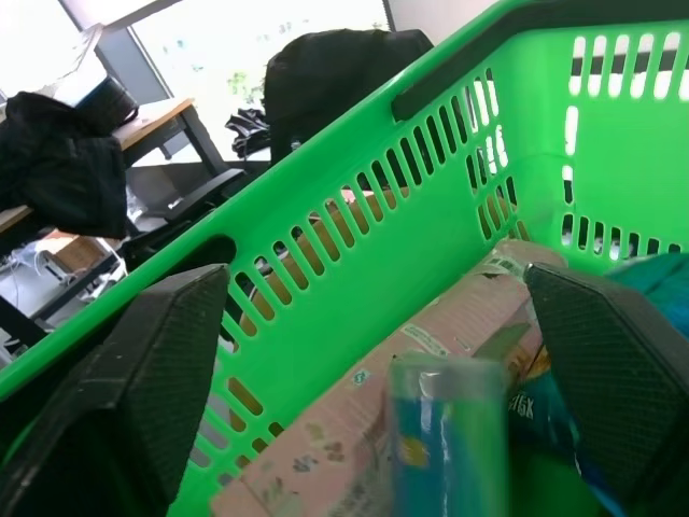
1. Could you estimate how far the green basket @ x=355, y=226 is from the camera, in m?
0.258 m
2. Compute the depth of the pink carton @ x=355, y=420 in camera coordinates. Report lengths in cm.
24.4 cm
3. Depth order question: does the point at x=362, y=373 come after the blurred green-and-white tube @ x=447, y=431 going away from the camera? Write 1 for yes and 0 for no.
1
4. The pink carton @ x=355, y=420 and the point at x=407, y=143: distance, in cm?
16.9 cm
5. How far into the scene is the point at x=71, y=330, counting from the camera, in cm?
17.6 cm
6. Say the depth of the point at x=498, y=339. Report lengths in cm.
25.6 cm
